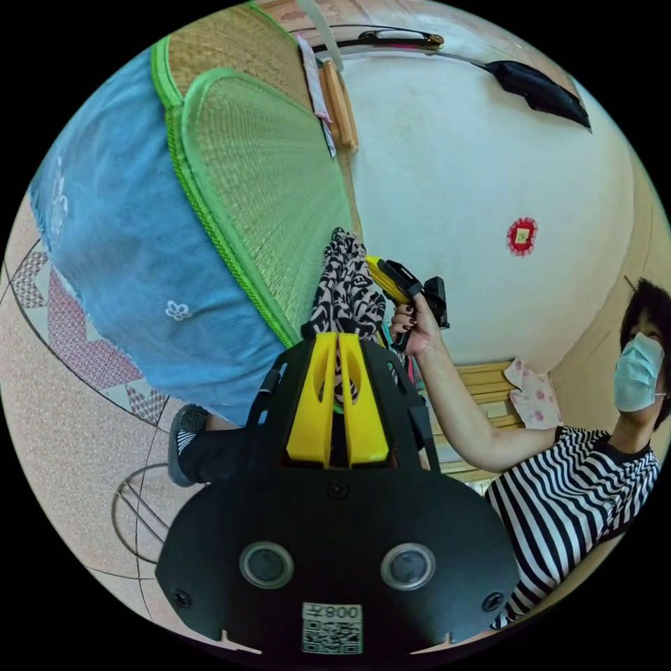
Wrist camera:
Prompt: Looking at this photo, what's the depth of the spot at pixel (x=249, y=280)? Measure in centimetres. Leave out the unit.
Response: 16.9

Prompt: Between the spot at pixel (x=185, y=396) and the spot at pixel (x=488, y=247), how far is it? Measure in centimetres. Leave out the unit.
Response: 182.7

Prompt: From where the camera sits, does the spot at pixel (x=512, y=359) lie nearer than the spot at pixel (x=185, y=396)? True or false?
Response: False.

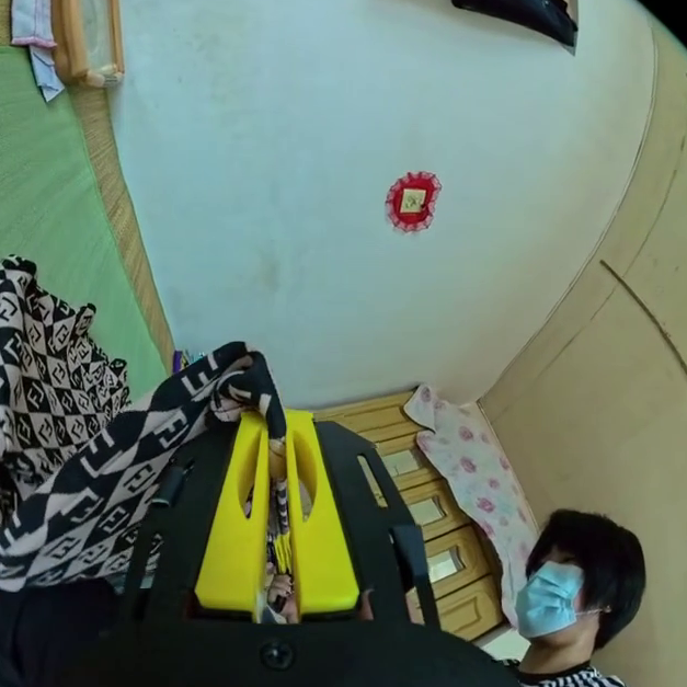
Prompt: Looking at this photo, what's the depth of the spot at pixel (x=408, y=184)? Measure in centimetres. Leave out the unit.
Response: 143.1

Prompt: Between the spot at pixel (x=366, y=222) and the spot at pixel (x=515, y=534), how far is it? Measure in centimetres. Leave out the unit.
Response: 238.9

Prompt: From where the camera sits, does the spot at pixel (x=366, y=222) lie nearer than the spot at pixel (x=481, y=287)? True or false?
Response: True.

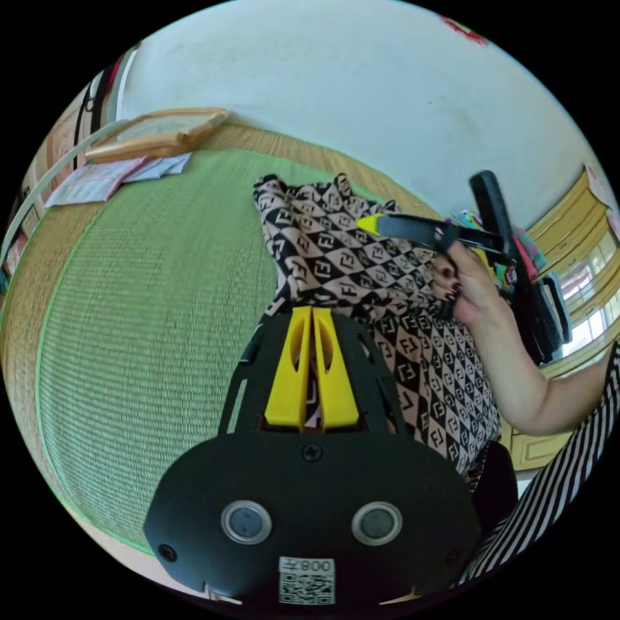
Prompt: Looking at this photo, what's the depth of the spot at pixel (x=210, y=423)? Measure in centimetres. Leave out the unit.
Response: 15.2

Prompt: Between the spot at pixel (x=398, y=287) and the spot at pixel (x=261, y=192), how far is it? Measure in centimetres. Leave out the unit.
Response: 30.1

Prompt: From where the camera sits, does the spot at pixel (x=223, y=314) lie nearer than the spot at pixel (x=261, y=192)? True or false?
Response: True.

